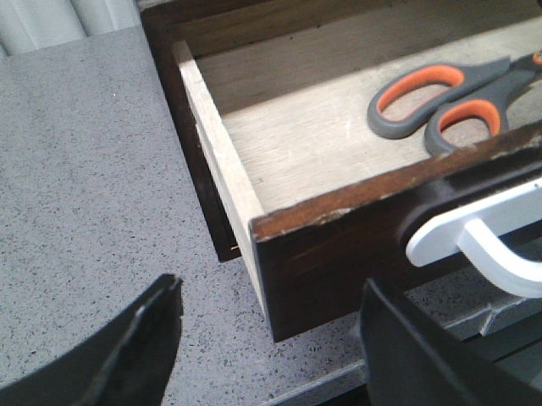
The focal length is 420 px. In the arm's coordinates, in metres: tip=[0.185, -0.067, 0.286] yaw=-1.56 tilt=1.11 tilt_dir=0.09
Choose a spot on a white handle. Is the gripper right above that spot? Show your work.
White handle: at (483, 237)
Where the gripper would land: below the image
Offset right in the image ≈ 0.072 m
Offset up in the image ≈ 0.032 m
Image right, in the arm's axes = (cos(yaw), sin(yaw)) = (cos(-1.56), sin(-1.56)) = (0.011, -1.000)
Image up, in the arm's axes = (-sin(yaw), cos(yaw)) = (1.000, 0.011)
Move = offset right · image right + offset up · image up = 0.072 · (0.011, -1.000) + 0.032 · (1.000, 0.011) = (0.033, -0.072) m
Goal = tip + move = (0.185, -0.067) + (0.033, -0.072) = (0.218, -0.139) m
Distance to move = √(0.033² + (-0.072)²) = 0.079 m
Lined up (within 0.02 m)? 0.079 ≥ 0.02, so no
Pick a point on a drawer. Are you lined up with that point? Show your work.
Drawer: at (339, 245)
Where the gripper would land: below the image
Offset right in the image ≈ 0.021 m
Offset up in the image ≈ 0.025 m
Image right, in the arm's axes = (cos(yaw), sin(yaw)) = (cos(-1.56), sin(-1.56)) = (0.011, -1.000)
Image up, in the arm's axes = (-sin(yaw), cos(yaw)) = (1.000, 0.011)
Move = offset right · image right + offset up · image up = 0.021 · (0.011, -1.000) + 0.025 · (1.000, 0.011) = (0.025, -0.021) m
Goal = tip + move = (0.185, -0.067) + (0.025, -0.021) = (0.210, -0.088) m
Distance to move = √(0.025² + (-0.021)²) = 0.033 m
Lined up (within 0.02 m)? 0.033 ≥ 0.02, so no
